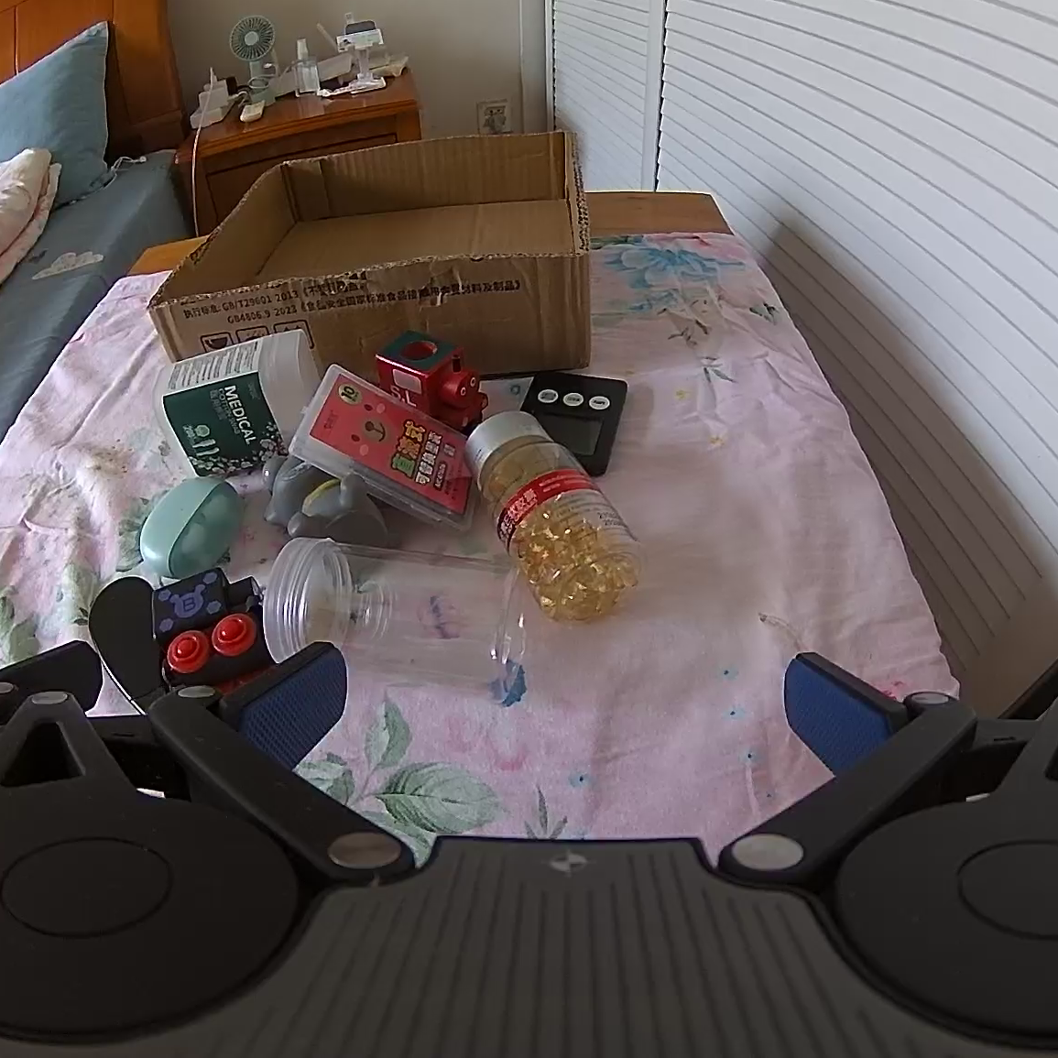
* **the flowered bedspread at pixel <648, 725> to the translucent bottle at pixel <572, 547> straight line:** 3 inches
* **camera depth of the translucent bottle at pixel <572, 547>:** 10 inches
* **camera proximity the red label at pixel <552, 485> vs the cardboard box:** The red label
